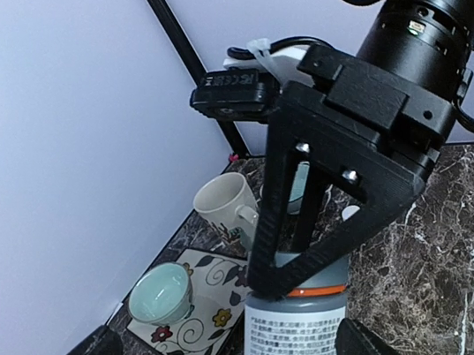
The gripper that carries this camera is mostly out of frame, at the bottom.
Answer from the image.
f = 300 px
Q: What is the remaining forward travel for the fingers to reach the mug at x=233, y=217 (centimeters)?
A: 32.4
Q: The mug at x=233, y=217, relative to the gripper: left side or right side?
A: right
